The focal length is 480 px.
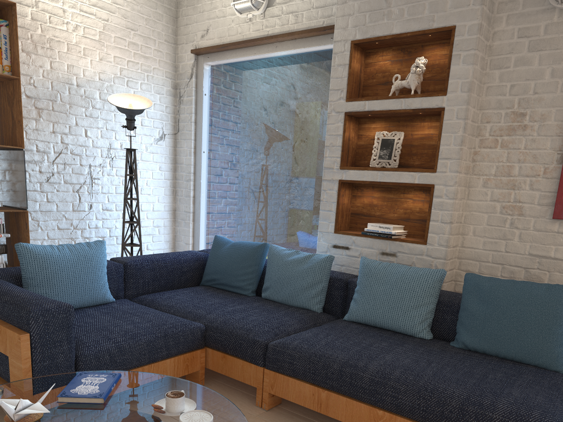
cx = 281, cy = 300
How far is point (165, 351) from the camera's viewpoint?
101 inches

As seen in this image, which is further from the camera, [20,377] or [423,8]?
[423,8]

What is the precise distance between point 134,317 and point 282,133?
2048 millimetres

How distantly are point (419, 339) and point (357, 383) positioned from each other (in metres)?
0.61

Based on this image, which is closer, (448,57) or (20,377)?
(20,377)

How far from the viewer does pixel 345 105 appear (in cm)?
321

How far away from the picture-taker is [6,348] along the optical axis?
2061 millimetres

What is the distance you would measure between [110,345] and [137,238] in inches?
89.8

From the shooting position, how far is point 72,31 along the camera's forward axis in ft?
11.9

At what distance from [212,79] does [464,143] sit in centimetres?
247

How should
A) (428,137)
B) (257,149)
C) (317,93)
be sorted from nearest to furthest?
(428,137)
(317,93)
(257,149)

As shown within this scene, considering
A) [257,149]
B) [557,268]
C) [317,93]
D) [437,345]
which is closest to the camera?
[437,345]

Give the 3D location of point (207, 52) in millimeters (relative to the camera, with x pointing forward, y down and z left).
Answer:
(4145, -2144, 644)

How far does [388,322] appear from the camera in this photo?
8.89 ft

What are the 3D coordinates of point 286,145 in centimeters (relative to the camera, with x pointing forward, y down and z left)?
(389, -126, -4)

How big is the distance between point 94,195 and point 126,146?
529 millimetres

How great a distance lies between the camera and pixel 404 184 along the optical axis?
9.98 ft

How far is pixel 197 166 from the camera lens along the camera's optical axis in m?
4.46

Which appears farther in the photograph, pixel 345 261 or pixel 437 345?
pixel 345 261

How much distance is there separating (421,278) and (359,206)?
0.99m

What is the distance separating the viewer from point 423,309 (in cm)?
264

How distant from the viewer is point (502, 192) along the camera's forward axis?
2855mm

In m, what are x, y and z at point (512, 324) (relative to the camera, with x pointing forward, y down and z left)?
(2.34, 0.12, -1.13)
